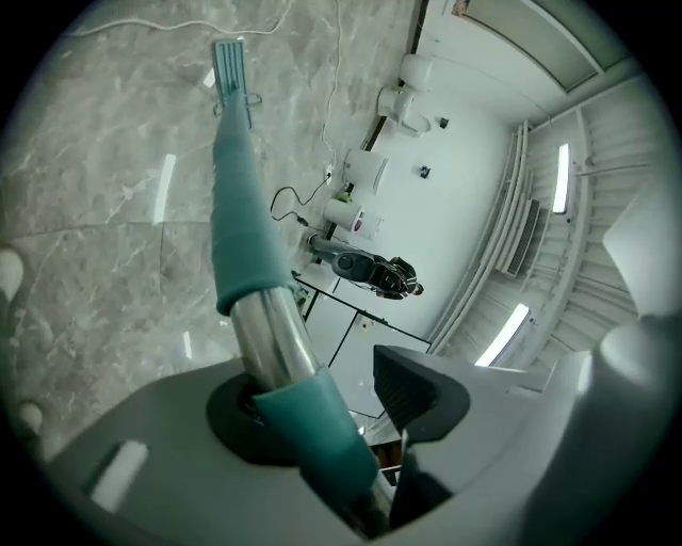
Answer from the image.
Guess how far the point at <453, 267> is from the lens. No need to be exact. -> 253 cm
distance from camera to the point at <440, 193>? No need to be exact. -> 232 cm
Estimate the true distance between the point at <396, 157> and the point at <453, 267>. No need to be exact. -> 214 cm
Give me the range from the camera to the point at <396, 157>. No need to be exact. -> 228 cm
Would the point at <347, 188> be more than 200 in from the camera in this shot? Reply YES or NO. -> NO
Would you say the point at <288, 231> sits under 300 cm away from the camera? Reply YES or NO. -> YES
